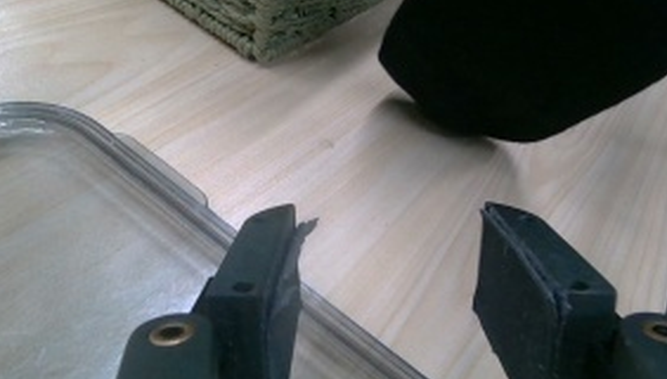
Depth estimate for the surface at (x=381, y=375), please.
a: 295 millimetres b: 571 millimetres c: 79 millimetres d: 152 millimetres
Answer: d: 152 millimetres
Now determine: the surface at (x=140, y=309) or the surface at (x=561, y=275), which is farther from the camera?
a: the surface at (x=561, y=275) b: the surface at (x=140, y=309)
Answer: b: the surface at (x=140, y=309)
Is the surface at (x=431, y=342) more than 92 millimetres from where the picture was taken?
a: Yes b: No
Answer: a: Yes
